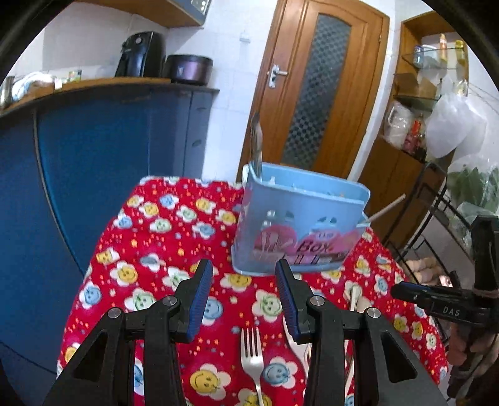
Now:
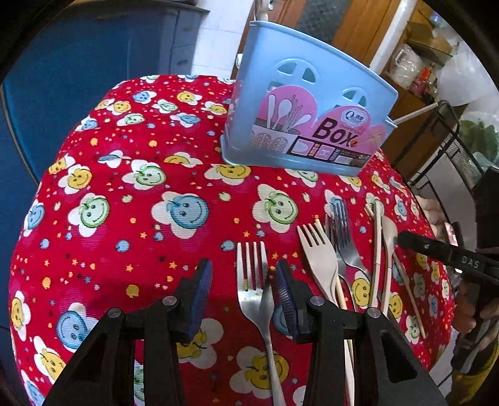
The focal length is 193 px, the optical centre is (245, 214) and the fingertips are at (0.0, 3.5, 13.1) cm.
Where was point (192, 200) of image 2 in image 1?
[213, 301]
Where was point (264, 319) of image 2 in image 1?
[256, 373]
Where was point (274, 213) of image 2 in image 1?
[266, 309]
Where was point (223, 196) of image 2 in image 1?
[232, 300]
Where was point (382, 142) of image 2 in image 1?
[358, 237]
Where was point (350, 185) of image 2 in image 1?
[330, 279]
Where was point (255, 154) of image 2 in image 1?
[255, 266]
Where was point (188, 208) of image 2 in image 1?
[210, 307]
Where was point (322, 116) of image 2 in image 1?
[301, 240]
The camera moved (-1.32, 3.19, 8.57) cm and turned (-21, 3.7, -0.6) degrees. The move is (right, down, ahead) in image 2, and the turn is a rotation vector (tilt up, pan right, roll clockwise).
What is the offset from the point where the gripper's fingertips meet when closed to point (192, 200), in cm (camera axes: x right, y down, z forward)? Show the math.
In image 1: (213, 301)
Lens distortion: too large to triangulate
Depth by eye ≈ 13.7 cm
Right of the camera = (x − centre x) × depth / focal length = (192 − 245) × 13.7 / 193 = -3.8 cm
Down from the camera = (y − centre y) × depth / focal length = (200 − 214) × 13.7 / 193 = -1.0 cm
Offset = (right, down, depth) − fingertips = (-3.8, -1.0, 13.7) − (0.0, 3.5, 13.1) = (-3.8, -4.5, 0.6) cm
If I closed now, would that point be between the fingertips? no
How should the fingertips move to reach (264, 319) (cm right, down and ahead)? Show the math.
In image 1: (256, 373)
Lens distortion: too large to triangulate
Depth by eye ≈ 11.1 cm
Right of the camera ≈ 1.2 cm
Down from the camera ≈ 6.8 cm
Offset = (right, down, depth) − fingertips = (1.2, 6.8, 11.1) − (0.0, 3.5, 13.1) = (1.2, 3.3, -2.0) cm
If I closed now, would that point be between the fingertips? no
